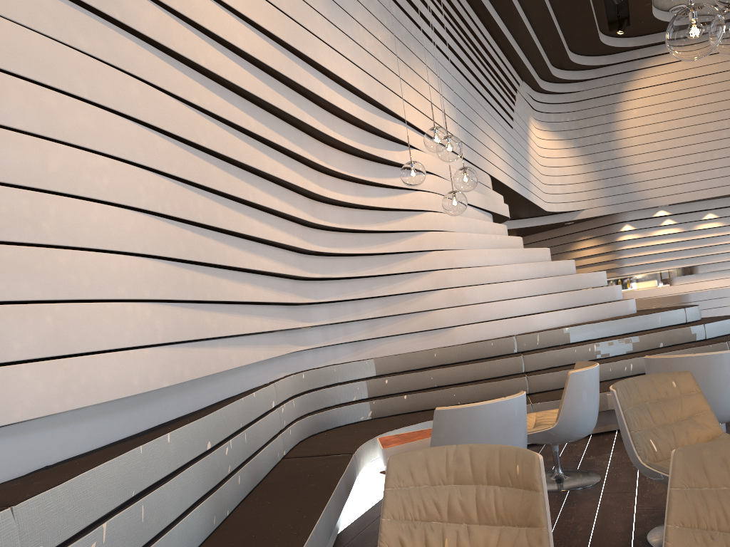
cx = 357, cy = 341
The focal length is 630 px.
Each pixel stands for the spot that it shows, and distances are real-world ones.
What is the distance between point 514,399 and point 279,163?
6.46ft

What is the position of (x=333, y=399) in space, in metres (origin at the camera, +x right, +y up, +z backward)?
(-0.20, -0.49, -5.38)

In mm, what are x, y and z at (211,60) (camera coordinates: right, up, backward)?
(-700, 1343, -3007)

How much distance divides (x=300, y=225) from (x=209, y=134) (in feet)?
4.63

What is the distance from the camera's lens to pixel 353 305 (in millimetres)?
5432

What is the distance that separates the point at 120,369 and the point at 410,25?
4.77m

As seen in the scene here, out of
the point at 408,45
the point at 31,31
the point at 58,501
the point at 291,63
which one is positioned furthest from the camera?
the point at 408,45

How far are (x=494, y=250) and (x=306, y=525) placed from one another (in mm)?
4353

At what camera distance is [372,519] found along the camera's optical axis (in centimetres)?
396

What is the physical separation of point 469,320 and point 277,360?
83.0 inches

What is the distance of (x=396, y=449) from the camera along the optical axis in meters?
4.30

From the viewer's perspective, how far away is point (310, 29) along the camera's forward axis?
389 centimetres

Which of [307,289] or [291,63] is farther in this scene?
[307,289]

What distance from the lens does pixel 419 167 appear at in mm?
4061

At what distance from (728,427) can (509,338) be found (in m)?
1.94

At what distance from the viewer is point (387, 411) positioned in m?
5.55

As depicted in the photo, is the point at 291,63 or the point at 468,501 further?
the point at 291,63

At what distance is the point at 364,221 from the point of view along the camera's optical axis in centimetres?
515

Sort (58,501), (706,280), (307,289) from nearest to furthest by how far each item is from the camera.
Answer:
(58,501) → (307,289) → (706,280)

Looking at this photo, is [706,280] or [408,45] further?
[706,280]

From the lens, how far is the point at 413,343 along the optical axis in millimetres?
5744

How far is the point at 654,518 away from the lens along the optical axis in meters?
3.32

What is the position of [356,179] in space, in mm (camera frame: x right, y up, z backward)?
(-13, 1266, -4918)
